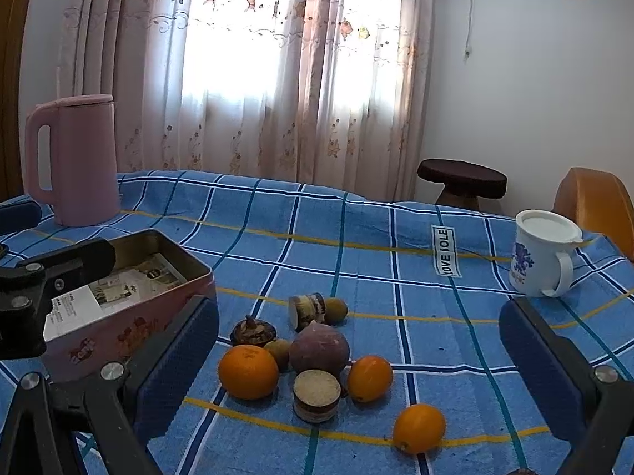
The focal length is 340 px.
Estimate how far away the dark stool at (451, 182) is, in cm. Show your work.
Physical size ≈ 56.4 cm
Opposite edges: (420, 177), (505, 192)
Size in the image = sqrt((505 - 420)^2 + (192 - 177)^2) = 86 px
Distance = focal length * physical size / size in the image = 340 * 56.4 / 86 = 223.0 cm
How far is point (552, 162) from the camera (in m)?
2.175
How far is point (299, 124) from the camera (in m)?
1.611
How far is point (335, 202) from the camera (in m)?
0.537
